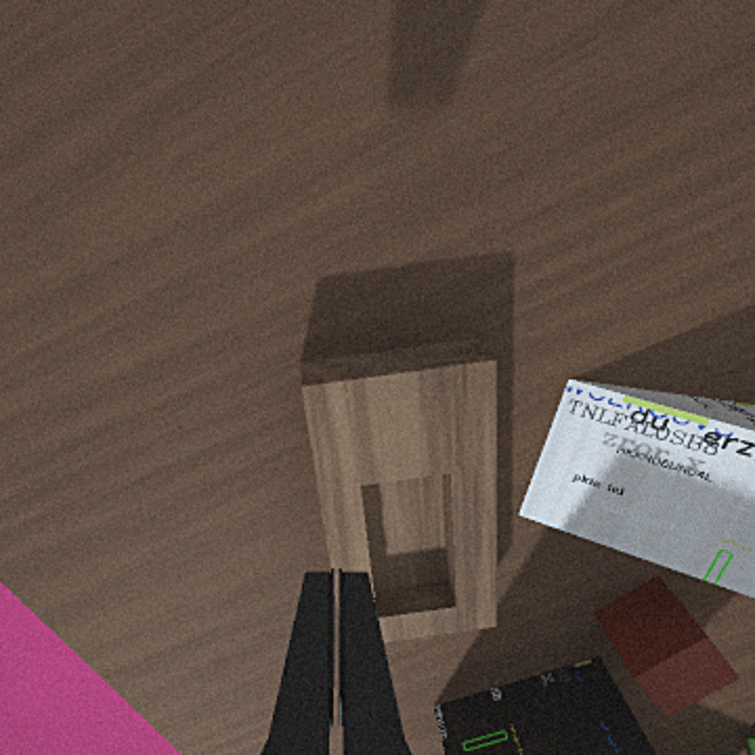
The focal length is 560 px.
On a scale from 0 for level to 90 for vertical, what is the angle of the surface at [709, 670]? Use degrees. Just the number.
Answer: 0
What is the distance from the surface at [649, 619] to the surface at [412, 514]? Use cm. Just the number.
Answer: 10.6
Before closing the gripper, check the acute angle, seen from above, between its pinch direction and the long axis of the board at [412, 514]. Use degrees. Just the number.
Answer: 83
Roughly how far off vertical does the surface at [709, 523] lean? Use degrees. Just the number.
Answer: 65
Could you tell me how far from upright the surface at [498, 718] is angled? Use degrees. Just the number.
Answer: 0
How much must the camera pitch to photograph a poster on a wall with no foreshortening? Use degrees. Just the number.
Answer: 65
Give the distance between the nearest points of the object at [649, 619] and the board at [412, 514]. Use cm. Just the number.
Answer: 5.1
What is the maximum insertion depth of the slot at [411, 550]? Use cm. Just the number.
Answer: 1.3
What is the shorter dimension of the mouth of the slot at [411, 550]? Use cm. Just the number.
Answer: 2.9
